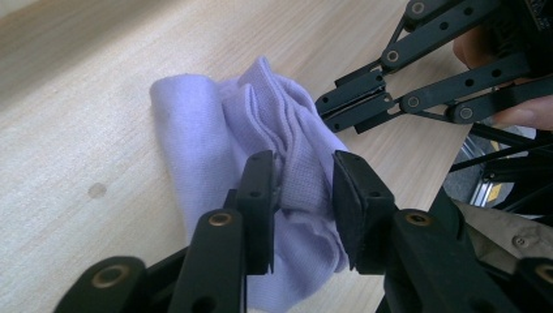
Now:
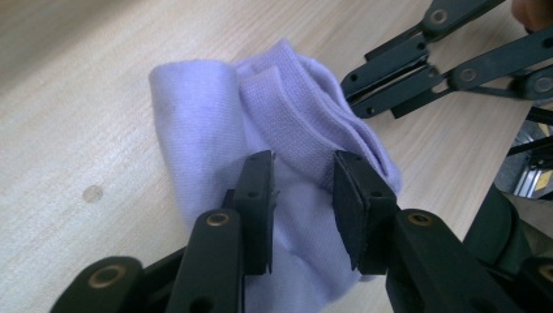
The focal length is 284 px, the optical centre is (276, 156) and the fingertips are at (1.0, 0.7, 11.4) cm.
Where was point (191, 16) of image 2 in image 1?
[188, 38]
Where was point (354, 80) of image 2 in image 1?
[325, 101]
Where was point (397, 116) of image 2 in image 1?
[359, 132]
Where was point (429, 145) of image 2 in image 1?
[388, 157]
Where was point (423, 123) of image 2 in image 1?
[383, 138]
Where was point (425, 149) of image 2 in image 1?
[385, 160]
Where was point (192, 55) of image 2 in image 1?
[187, 71]
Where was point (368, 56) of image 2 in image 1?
[337, 83]
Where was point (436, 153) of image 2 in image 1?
[393, 163]
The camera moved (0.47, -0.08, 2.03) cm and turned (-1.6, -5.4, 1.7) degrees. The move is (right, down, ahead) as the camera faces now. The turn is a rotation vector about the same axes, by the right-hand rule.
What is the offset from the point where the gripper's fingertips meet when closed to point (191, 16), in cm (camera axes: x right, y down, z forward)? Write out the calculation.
In image 1: (188, 38)
Lens distortion: small
With the camera's turn undone = (188, 38) rotated by (1.6, 5.4, -1.7) degrees = (212, 34)
Disparity in x = 212 - 191 = 21 px
Pixels from centre = 212 - 276 = -64 px
Depth = (focal length * move right - pixels from centre * move ahead) / disparity = (284 * 0.47 - (-64) * 2.03) / 21 = (133.48 - (-129.92)) / 21 = 263.4 / 21 = 12.5 cm
Right of the camera = (x - centre x) * depth / focal length = (191 - 276) * 12.5 / 284 = -3.7 cm
Down from the camera = (y - centre y) * depth / focal length = (16 - 156) * 12.5 / 284 = -6.2 cm
From the fingertips = (right, down, depth) - fingertips = (-3.7, -6.2, 12.5) - (1.0, 0.7, 11.4) = (-4.7, -6.9, 1.1) cm
Between the fingers? no
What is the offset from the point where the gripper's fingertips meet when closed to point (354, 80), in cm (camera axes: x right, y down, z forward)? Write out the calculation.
In image 1: (325, 101)
Lens distortion: small
With the camera's turn undone = (325, 101) rotated by (1.6, 5.4, -1.7) degrees = (352, 90)
Disparity in y = 90 - 80 = 10 px
Pixels from centre = 90 - 156 = -66 px
Depth = (focal length * move down - pixels from centre * move ahead) / disparity = (284 * (-0.08) - (-66) * 2.03) / 10 = (-22.72 - (-133.98)) / 10 = 111.26 / 10 = 11.1 cm
Right of the camera = (x - centre x) * depth / focal length = (354 - 276) * 11.1 / 284 = 3.0 cm
Down from the camera = (y - centre y) * depth / focal length = (80 - 156) * 11.1 / 284 = -3.0 cm
From the fingertips = (right, down, depth) - fingertips = (3.0, -3.0, 11.1) - (1.0, 0.7, 11.4) = (2.0, -3.7, -0.3) cm
Between the fingers? no
